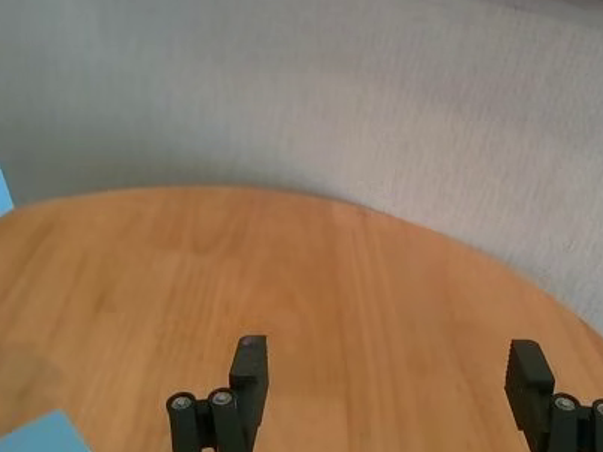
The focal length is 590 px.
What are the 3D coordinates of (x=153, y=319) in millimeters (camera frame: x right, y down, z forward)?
(-99, 63, 410)

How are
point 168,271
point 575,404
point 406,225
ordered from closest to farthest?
point 575,404 → point 168,271 → point 406,225

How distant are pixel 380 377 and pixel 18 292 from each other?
0.822ft

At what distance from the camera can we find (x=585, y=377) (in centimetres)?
40.4

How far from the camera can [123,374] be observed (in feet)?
1.21

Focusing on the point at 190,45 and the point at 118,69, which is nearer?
the point at 190,45

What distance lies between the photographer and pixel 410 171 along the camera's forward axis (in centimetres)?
53.2

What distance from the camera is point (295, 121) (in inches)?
22.37

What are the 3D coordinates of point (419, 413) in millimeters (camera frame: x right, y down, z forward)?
(73, 115, 364)

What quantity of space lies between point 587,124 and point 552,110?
0.093 ft

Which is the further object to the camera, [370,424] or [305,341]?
[305,341]

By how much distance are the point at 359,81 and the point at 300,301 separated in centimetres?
20.5

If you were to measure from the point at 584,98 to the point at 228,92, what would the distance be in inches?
13.09

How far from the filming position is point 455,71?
47.1cm

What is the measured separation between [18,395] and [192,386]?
95 millimetres

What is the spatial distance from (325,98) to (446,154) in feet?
0.41

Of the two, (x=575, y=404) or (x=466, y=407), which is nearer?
(x=575, y=404)

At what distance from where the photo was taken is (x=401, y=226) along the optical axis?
1.790ft

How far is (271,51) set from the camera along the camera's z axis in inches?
21.55

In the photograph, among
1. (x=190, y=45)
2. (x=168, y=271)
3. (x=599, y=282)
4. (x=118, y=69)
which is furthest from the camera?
(x=118, y=69)

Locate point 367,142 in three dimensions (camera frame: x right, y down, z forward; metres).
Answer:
(0.062, -0.077, 0.541)

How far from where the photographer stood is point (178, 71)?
0.61 meters

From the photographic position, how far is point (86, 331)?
39.4 centimetres
